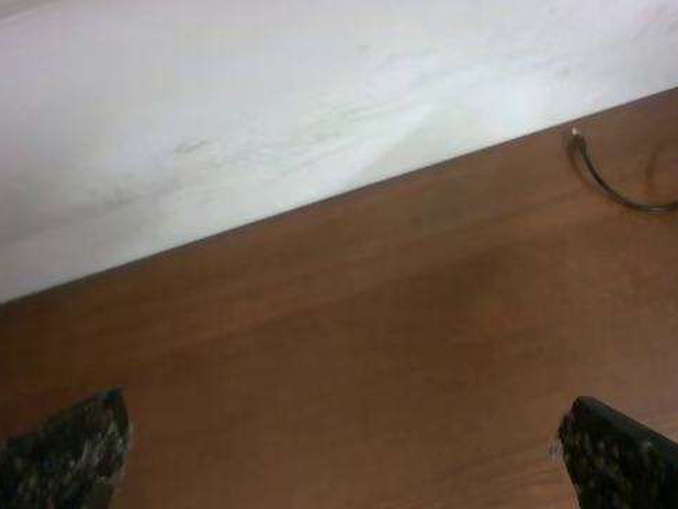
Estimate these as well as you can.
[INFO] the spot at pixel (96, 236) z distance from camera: 0.62 m
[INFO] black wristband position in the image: not visible
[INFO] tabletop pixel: (367, 325)
